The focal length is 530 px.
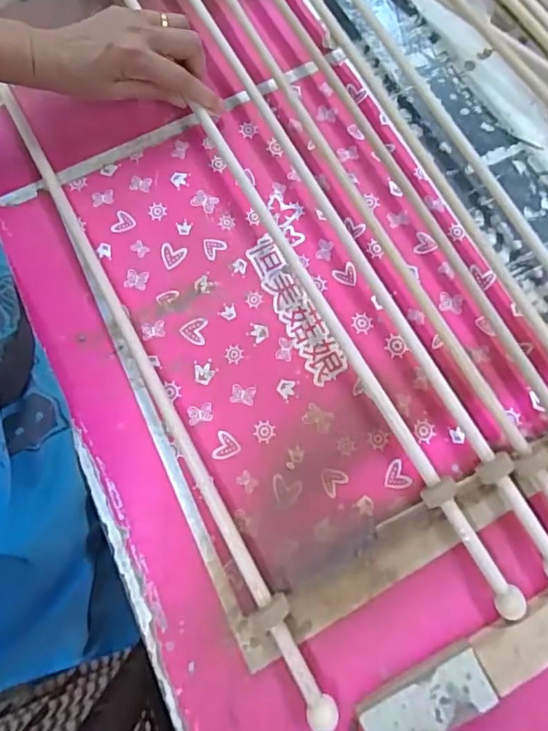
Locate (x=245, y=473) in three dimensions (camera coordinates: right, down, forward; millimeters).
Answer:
(-21, 70, 416)

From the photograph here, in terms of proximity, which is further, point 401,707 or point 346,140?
point 346,140

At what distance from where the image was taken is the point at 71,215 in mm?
431

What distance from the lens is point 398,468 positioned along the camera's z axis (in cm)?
41.5

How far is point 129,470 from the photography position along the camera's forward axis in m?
0.417

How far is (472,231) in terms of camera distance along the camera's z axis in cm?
43.0

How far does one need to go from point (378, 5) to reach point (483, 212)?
235mm

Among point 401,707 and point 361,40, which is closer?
point 401,707

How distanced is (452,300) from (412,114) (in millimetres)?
174

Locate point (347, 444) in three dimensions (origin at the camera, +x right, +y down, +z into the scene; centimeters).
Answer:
(5.4, 5.0, 41.8)

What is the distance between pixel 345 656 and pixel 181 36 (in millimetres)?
471

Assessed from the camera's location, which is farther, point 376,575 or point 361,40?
point 361,40

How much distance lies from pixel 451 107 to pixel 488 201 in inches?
3.83

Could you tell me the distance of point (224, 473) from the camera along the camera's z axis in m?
0.416

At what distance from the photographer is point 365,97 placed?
1.443 ft

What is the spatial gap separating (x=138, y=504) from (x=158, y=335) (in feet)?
0.396

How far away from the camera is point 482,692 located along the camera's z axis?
0.388 metres

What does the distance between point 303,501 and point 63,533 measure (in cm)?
16.8

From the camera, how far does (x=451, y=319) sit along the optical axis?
42.7 centimetres

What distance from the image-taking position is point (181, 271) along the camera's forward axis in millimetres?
427

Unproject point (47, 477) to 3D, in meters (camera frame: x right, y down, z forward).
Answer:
(-0.159, 0.070, 0.400)
